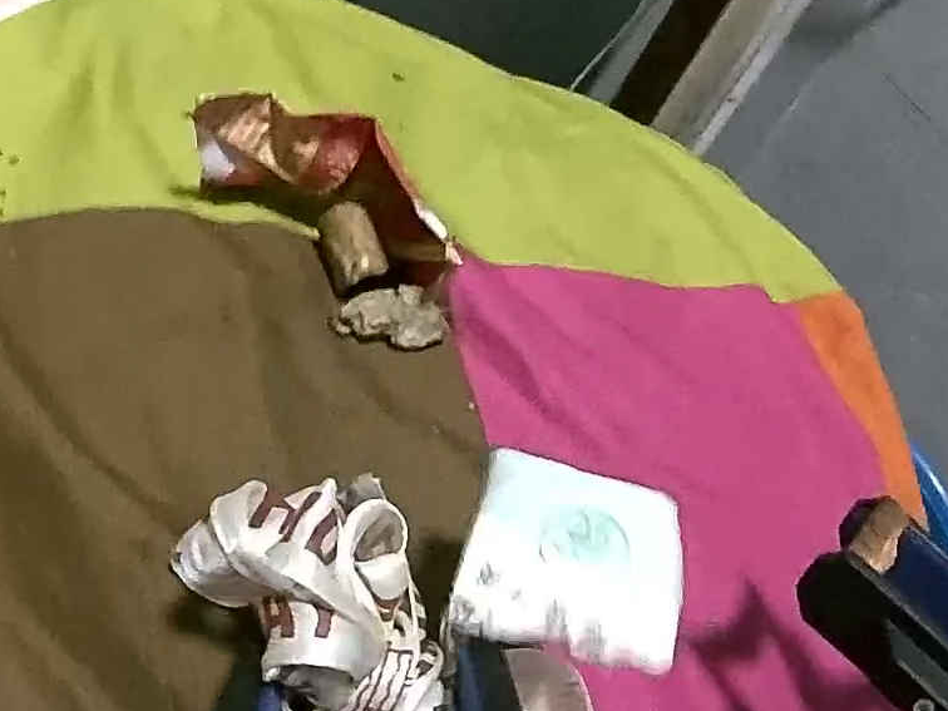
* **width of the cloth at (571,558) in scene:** 0.033 m
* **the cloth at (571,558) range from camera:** 0.110 m
